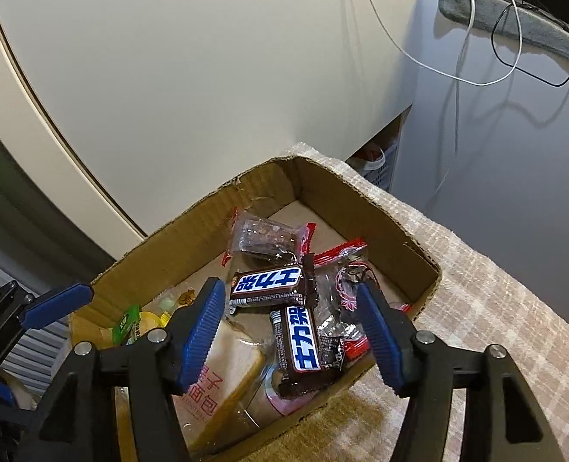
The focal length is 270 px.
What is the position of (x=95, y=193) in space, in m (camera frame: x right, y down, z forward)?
(-0.167, -0.031, 0.191)

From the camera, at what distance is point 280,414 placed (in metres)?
0.16

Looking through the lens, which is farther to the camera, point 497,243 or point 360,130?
point 497,243

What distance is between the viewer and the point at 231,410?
154 mm

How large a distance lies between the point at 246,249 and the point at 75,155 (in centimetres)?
16.6

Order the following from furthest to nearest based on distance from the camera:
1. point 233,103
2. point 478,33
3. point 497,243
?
point 497,243, point 478,33, point 233,103

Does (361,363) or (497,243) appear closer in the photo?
(361,363)

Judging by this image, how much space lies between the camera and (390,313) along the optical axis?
89 millimetres

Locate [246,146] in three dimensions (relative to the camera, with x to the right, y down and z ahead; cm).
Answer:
(-4.5, -9.8, 29.8)

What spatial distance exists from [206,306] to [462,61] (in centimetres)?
60.9

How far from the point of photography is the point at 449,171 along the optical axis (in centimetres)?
59.8

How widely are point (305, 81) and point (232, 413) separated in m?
0.36

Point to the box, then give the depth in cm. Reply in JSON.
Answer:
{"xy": [380, 220], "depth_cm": 18.2}

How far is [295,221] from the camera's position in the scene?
255 mm

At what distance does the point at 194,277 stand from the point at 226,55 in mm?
216

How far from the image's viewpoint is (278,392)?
0.539ft

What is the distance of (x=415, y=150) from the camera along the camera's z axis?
0.65 m

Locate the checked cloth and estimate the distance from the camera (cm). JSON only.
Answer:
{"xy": [502, 311], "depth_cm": 17.0}

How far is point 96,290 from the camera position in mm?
189
